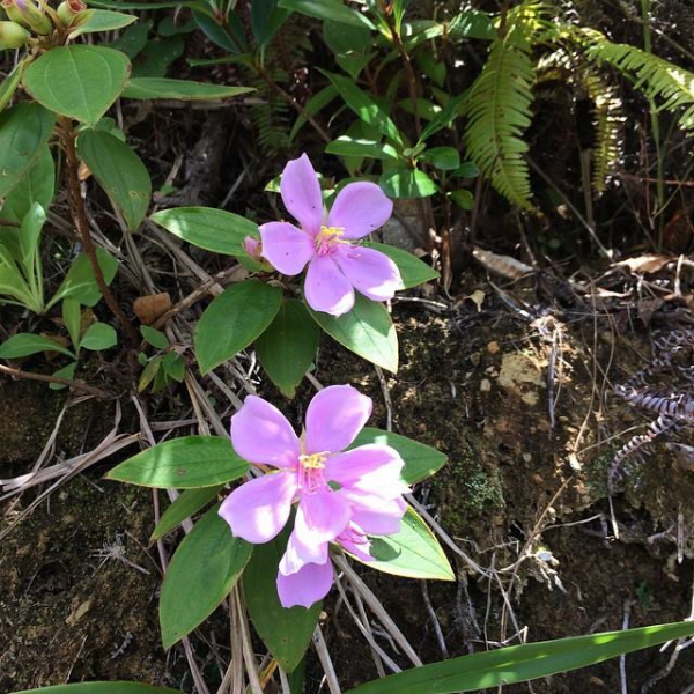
Check whether the width of the broad green leaf at (270, 608) is under 0.6 inches. Return JSON. Answer: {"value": false}
In the real world, how wide is the purple flower petal at (302, 194), in inches? Return JSON. Answer: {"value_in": 0.7}
I'd like to know which is nearer the camera: the broad green leaf at (270, 608) or the dead leaf at (645, 263). Return JSON. Answer: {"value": "broad green leaf"}
